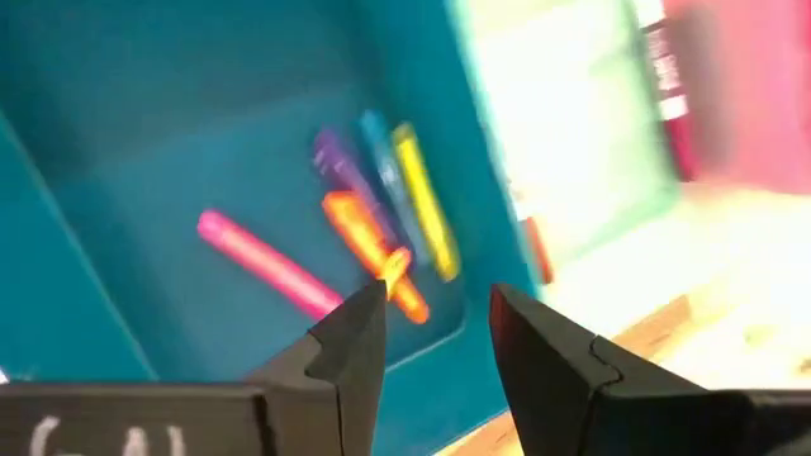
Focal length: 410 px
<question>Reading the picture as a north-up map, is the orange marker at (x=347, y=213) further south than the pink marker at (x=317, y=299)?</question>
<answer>No</answer>
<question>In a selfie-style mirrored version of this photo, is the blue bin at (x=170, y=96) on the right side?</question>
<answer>Yes</answer>
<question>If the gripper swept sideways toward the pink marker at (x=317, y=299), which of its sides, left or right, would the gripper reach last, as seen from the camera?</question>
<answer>Left</answer>
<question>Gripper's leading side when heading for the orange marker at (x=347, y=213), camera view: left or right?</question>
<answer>Left</answer>
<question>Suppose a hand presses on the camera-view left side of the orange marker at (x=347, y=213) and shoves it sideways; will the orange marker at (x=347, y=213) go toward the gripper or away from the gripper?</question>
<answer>Toward the gripper</answer>
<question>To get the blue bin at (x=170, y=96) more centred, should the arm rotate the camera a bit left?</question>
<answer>Yes</answer>
